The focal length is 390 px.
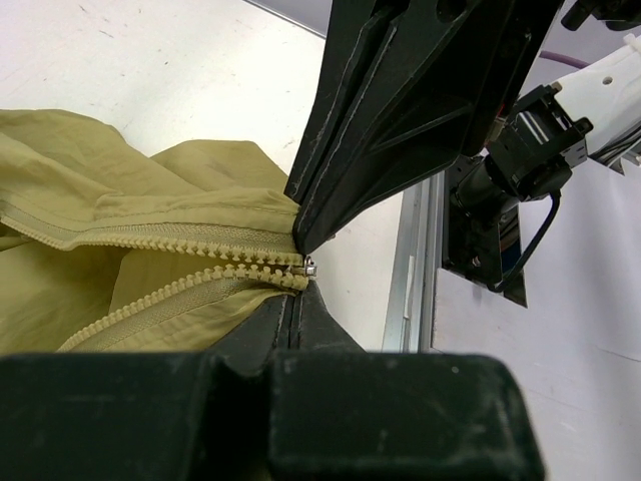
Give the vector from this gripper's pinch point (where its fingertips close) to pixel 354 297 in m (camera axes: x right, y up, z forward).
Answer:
(0.043, -0.032, 0.211)

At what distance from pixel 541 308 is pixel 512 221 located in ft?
0.39

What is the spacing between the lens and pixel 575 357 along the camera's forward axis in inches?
16.69

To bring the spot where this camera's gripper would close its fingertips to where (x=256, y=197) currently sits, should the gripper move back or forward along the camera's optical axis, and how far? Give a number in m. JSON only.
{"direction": "back", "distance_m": 0.020}

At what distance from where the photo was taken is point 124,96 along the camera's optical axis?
38.7 centimetres

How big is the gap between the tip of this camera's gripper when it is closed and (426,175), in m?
0.07

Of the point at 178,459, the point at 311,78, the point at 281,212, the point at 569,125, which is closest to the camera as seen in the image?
the point at 178,459

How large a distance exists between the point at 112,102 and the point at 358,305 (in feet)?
1.00

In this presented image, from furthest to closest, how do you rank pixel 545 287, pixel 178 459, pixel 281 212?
pixel 545 287
pixel 281 212
pixel 178 459

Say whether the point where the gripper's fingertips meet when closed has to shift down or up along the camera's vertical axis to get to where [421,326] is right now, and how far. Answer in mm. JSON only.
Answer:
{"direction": "down", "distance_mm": 60}

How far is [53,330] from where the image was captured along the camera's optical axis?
8.38 inches

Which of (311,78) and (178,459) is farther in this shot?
(311,78)

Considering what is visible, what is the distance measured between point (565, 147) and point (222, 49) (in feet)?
1.27

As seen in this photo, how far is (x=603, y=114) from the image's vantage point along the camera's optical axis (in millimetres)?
332

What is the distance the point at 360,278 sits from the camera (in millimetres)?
374

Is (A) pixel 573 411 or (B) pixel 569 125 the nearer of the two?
(B) pixel 569 125

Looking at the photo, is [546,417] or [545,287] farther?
[545,287]

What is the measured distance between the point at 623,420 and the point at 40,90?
658 millimetres

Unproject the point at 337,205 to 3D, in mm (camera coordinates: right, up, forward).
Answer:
(8, 12, 127)

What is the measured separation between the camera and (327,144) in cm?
12.0

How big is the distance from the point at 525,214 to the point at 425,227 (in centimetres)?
18.3

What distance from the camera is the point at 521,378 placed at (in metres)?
0.38

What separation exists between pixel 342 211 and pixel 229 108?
1.121ft

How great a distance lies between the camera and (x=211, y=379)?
4.1 cm

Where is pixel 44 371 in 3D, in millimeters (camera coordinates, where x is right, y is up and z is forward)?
(-24, -11, 34)

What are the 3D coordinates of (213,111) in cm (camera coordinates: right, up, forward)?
(-10.6, 14.1, 41.9)

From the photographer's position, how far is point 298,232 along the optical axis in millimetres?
123
